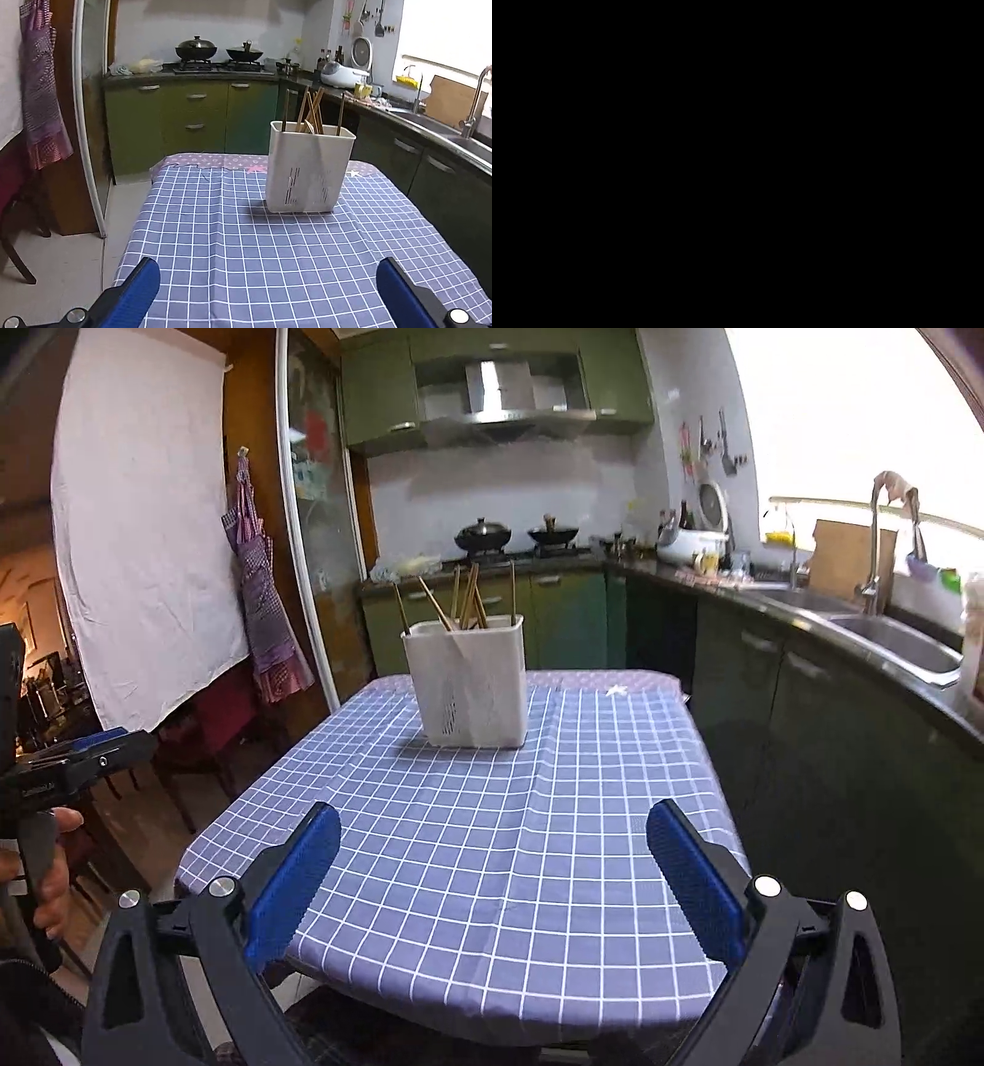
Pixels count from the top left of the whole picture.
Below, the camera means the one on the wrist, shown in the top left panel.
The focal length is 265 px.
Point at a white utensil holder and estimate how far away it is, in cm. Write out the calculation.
Pixel: (310, 169)
Opposite edges: (267, 165), (345, 172)
Size in pixels = sqrt((345 - 267)**2 + (172 - 165)**2) = 78 px
Physical size ~ 14.1 cm
Distance from the camera = focal length * physical size / size in pixels = 265 * 14.1 / 78 = 47.9 cm
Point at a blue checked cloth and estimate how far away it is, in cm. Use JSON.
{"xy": [283, 275], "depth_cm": 36.2}
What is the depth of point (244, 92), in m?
1.85
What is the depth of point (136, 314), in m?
0.09
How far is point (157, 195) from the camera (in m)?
0.50
